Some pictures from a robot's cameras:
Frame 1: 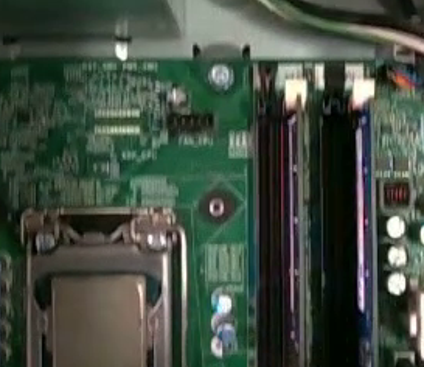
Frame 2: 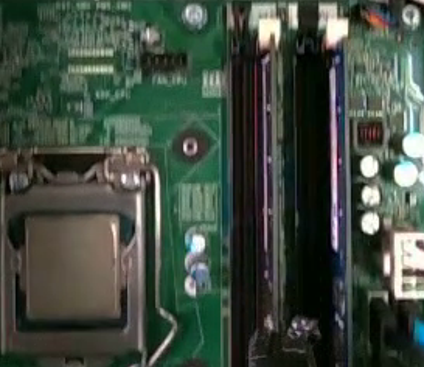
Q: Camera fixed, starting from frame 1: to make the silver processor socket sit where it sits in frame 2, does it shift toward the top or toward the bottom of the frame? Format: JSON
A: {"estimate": "toward the top"}
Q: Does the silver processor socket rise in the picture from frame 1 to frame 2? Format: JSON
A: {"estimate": "yes"}
